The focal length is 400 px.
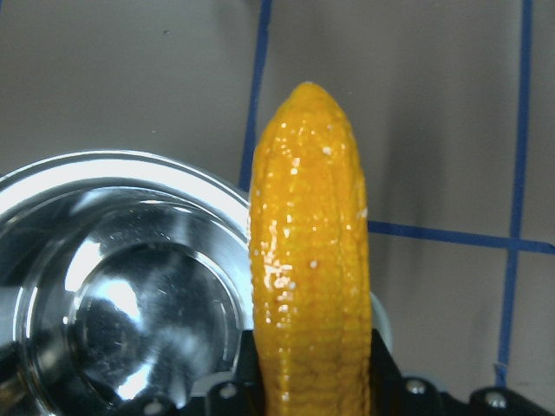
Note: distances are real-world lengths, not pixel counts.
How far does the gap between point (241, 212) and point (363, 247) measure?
0.328 ft

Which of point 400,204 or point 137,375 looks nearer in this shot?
point 137,375

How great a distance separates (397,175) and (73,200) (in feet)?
0.84

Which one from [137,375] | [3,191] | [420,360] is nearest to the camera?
[3,191]

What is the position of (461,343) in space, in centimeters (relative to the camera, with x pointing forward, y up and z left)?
(34.8, -12.0, -15.6)

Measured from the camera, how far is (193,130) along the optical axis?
35.6 cm

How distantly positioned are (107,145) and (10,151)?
8.7cm

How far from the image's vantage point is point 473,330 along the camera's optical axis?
0.35 metres

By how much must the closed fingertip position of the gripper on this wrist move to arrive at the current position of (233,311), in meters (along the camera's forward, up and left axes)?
(0.145, -0.021, 0.048)

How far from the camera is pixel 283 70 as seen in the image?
14.19 inches

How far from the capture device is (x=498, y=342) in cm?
34.8

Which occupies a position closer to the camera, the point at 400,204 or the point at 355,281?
the point at 355,281

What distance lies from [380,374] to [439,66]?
31.6cm

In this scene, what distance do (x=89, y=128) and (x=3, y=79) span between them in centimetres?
9.2

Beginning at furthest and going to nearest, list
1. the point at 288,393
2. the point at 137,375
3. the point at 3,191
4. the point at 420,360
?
the point at 420,360 > the point at 137,375 > the point at 3,191 > the point at 288,393

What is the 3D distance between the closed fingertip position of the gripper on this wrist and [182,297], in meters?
0.17

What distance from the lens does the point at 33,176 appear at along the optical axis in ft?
0.73

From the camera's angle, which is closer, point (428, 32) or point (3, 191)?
point (3, 191)

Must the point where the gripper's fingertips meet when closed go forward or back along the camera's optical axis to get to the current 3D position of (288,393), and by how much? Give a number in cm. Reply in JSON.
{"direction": "back", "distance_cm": 3.1}

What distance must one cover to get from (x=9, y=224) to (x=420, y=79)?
335 mm

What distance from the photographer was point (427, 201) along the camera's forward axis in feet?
1.16

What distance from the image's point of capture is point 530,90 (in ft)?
1.18

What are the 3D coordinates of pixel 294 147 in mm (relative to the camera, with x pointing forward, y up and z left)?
(136, 20, -4)

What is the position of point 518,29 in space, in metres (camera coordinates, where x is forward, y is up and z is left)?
(0.364, 0.161, -0.215)

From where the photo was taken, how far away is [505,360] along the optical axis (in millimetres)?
347

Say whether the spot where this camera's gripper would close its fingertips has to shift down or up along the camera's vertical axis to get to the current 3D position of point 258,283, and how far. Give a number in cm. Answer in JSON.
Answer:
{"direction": "up", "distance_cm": 3.4}

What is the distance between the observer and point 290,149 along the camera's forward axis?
5.37 inches
